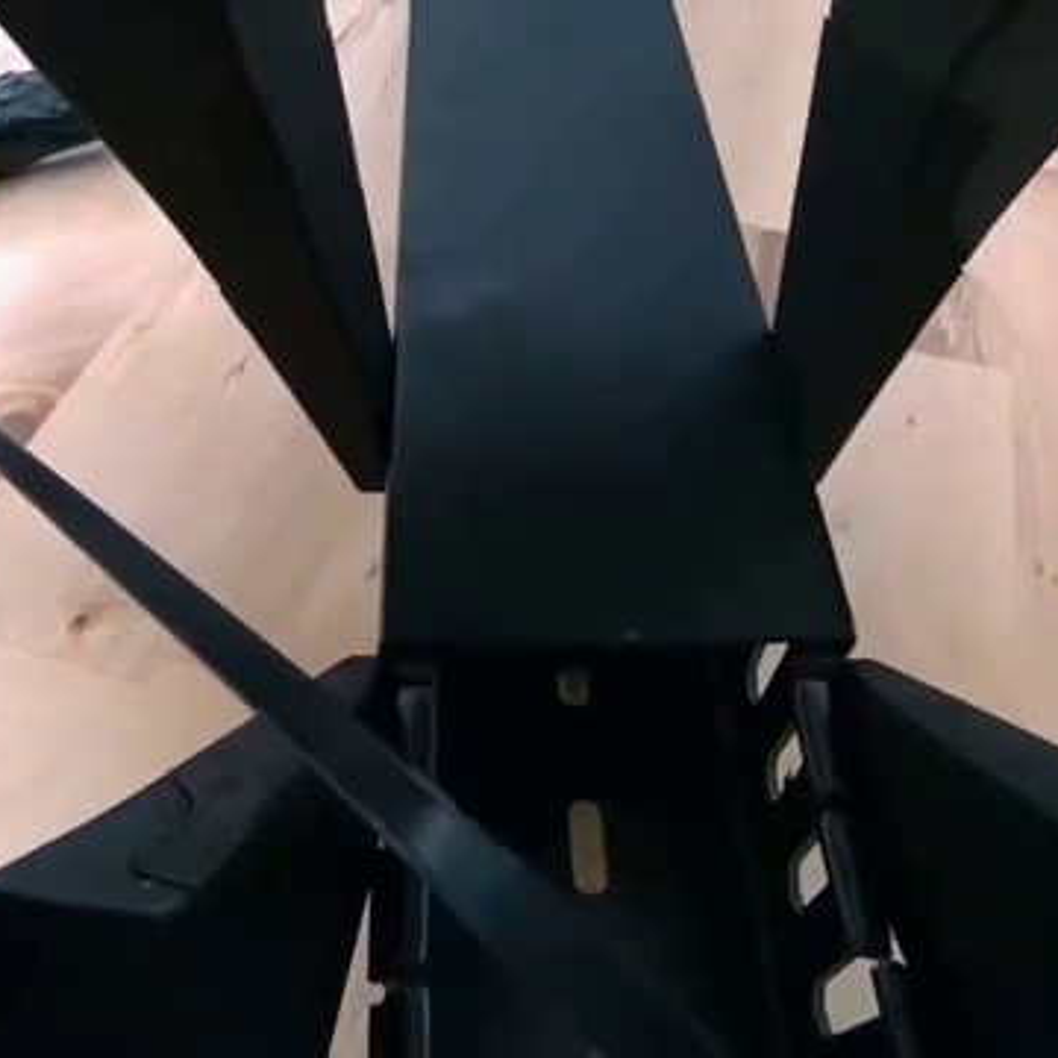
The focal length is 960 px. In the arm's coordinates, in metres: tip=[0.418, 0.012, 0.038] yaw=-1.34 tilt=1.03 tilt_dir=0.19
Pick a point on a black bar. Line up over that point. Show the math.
Black bar: at (204, 83)
Spot straight below the gripper: (621, 704)
Error right in the picture ≈ -0.041 m
Error up in the picture ≈ 0.024 m
Picture right, in the arm's axes = (cos(yaw), sin(yaw)) = (cos(-1.34), sin(-1.34)) = (0.229, -0.973)
Picture up, in the arm's axes = (-sin(yaw), cos(yaw)) = (0.973, 0.229)
Move = error right × picture right + error up × picture up = -0.041 × (0.229, -0.973) + 0.024 × (0.973, 0.229) = (0.014, 0.045) m
Target = tip + move = (0.418, 0.012) + (0.014, 0.045) = (0.432, 0.057) m
Distance to move = √(0.014² + 0.045²) = 0.047 m
Already lined up (within 0.02 m)? 0.047 ≥ 0.02, so no
